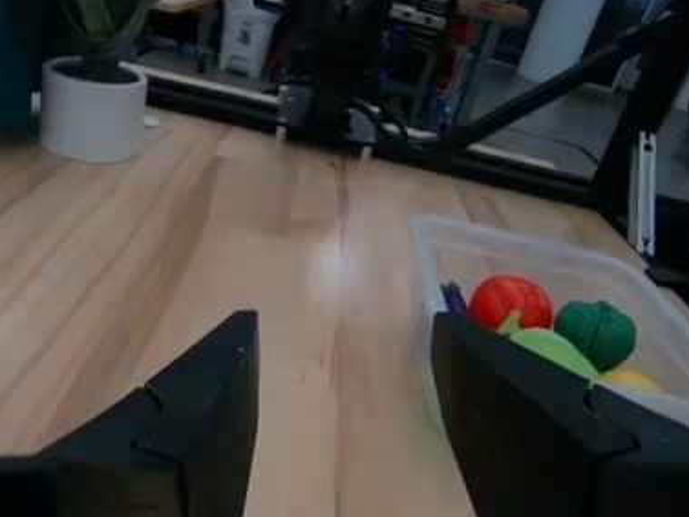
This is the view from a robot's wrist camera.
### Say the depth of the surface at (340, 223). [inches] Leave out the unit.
22.3

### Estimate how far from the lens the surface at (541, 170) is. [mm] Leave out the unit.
825

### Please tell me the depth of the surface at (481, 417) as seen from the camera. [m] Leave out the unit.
0.087

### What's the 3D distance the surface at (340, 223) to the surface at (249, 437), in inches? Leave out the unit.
18.8

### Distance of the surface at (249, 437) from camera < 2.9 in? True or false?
False

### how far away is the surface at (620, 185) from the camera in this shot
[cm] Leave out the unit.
77.5

